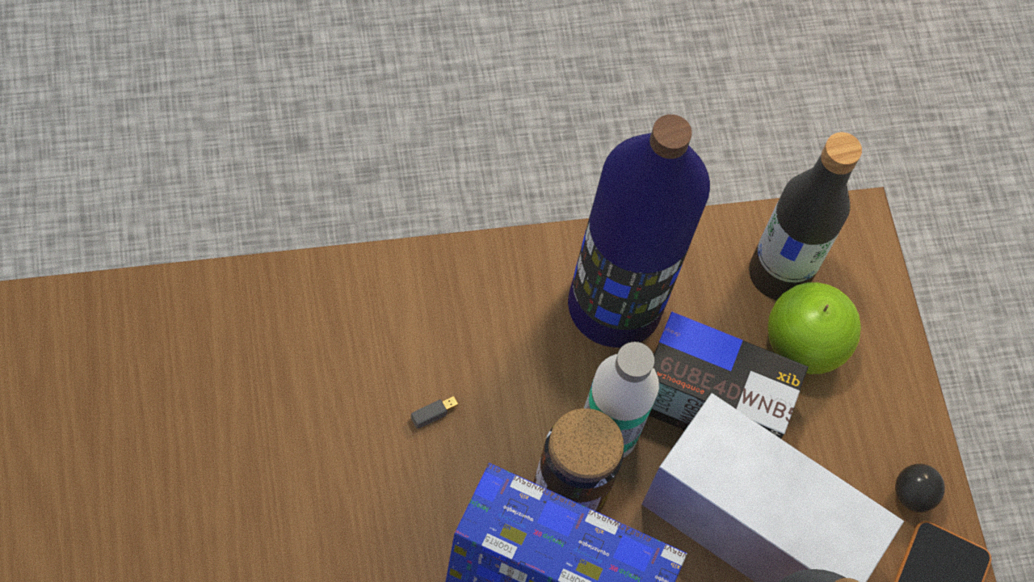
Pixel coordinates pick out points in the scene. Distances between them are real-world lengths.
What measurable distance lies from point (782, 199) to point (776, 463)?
231 millimetres

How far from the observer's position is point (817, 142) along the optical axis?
240.8 centimetres

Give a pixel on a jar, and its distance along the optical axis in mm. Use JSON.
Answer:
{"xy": [582, 457], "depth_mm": 1396}

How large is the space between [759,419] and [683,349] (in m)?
0.089

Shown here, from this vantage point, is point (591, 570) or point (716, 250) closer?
point (591, 570)

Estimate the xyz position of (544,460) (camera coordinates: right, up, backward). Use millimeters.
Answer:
(23, -139, -1420)

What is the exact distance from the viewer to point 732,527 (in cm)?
143.0

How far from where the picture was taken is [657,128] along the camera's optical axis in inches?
51.72

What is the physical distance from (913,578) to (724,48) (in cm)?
113.4

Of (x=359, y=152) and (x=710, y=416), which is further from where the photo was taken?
(x=359, y=152)

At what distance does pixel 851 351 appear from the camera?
5.053ft

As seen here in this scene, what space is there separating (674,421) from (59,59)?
3.940ft

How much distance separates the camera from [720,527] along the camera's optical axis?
144.5 centimetres

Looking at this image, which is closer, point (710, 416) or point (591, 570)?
point (591, 570)

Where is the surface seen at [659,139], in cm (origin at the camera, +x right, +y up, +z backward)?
(10.8, 11.5, -131.0)

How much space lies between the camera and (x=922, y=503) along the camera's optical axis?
150.1cm

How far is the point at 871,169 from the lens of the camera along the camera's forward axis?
7.866ft

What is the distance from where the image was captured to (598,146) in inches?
93.49

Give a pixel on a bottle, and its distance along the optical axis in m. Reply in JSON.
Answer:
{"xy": [638, 234], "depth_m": 1.376}
